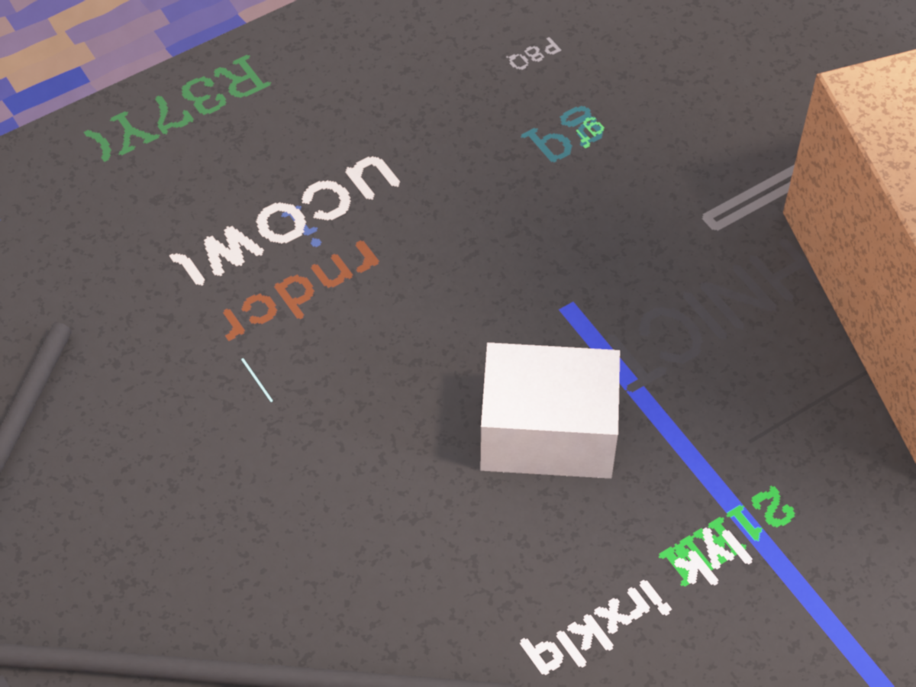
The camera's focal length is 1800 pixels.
The distance from the camera to the block located at column 549, row 410 is 512mm.
The distance from the camera to the spot at pixel column 498, row 427 is 509mm.
The distance from the camera to the spot at pixel column 887, row 210 is 504mm.
The distance from the camera to the spot at pixel column 494, row 87 is 613mm.
